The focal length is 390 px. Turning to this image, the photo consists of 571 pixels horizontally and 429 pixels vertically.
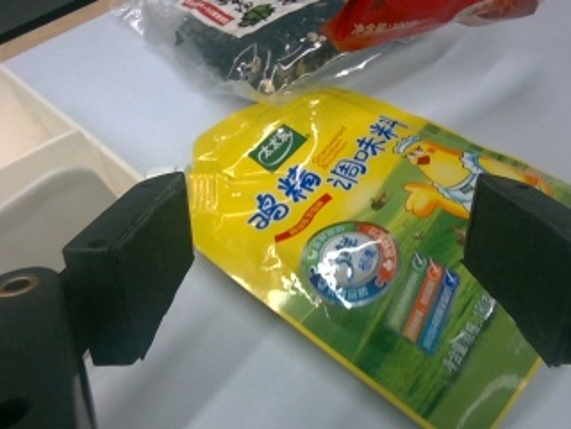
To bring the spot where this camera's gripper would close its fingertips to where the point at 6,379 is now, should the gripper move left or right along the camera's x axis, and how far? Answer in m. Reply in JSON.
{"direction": "left", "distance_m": 0.046}

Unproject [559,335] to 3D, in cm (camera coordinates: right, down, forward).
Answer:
(5.4, 2.4, 7.3)

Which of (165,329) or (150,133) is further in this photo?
(150,133)

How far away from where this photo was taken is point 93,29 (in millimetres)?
391

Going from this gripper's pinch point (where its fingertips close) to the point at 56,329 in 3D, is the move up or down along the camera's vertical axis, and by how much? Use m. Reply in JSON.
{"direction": "down", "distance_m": 0.022}

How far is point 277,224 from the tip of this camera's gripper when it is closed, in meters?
0.087

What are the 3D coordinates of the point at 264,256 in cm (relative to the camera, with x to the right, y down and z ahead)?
(-0.9, 2.0, 18.2)

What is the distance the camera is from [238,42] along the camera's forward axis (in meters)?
0.282

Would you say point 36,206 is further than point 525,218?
Yes

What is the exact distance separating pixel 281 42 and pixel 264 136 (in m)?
0.089

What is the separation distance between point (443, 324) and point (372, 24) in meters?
0.148

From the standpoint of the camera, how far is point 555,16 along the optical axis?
308mm

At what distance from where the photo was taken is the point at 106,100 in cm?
30.6

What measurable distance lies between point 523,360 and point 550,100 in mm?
190

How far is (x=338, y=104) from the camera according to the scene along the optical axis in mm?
245

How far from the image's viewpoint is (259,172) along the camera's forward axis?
0.218 meters

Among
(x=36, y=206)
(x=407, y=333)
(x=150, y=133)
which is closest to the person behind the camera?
(x=36, y=206)

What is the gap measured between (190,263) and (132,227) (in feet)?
0.100

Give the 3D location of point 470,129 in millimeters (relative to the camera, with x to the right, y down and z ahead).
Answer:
(116, -53, 236)

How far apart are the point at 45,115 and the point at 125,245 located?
19.4 centimetres

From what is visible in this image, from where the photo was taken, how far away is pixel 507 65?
27.4cm

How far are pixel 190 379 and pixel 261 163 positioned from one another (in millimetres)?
117

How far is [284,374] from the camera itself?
161mm

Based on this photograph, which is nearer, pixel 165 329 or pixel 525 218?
pixel 525 218

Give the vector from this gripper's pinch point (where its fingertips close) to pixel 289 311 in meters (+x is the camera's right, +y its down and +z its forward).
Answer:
(-0.008, 0.046, 0.058)

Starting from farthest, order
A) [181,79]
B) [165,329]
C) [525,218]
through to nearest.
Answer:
[181,79], [165,329], [525,218]

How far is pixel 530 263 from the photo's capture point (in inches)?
3.11
